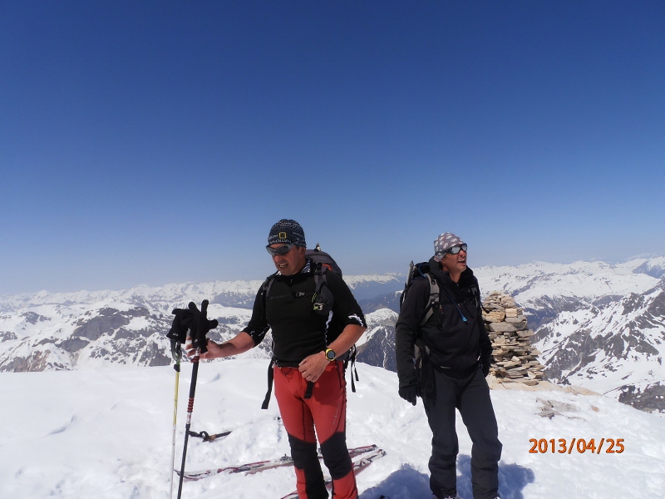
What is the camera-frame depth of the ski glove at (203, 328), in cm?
233.0
